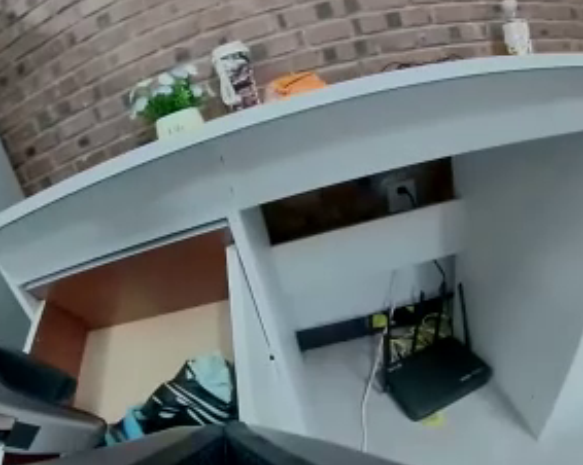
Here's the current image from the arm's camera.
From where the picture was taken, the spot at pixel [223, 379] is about 26.3 centimetres away.
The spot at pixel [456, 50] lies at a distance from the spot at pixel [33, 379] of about 109.5 centimetres.
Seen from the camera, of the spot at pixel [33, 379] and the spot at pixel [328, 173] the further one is the spot at pixel [328, 173].
